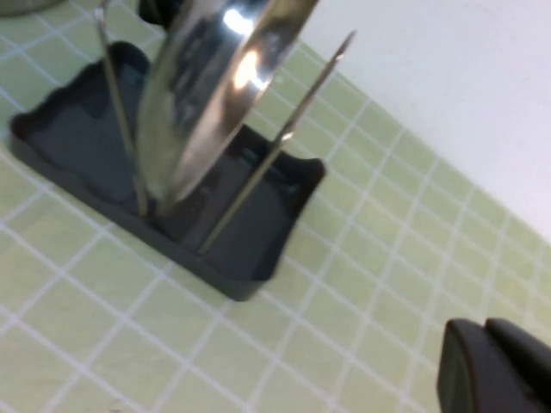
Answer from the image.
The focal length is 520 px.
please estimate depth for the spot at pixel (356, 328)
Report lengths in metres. 0.406
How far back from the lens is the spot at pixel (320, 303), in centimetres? 40.3
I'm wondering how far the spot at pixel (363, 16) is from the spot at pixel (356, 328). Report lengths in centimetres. 30.1
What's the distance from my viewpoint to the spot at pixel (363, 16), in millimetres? 511
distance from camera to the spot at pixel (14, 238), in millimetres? 330
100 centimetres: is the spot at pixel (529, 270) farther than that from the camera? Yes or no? no
